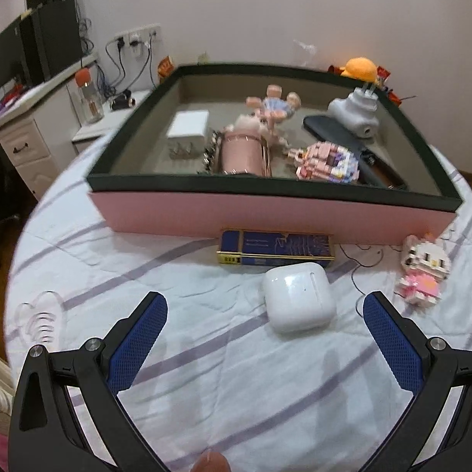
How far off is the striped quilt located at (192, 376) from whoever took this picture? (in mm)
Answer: 113 millimetres
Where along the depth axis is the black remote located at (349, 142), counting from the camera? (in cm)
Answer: 23.1 centimetres
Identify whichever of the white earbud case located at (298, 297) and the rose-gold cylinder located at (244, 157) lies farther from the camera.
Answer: The rose-gold cylinder
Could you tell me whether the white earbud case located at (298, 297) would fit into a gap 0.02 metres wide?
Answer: No
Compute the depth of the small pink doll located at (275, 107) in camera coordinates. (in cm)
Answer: 20.6 centimetres
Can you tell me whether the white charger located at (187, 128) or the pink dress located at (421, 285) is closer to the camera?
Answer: The pink dress
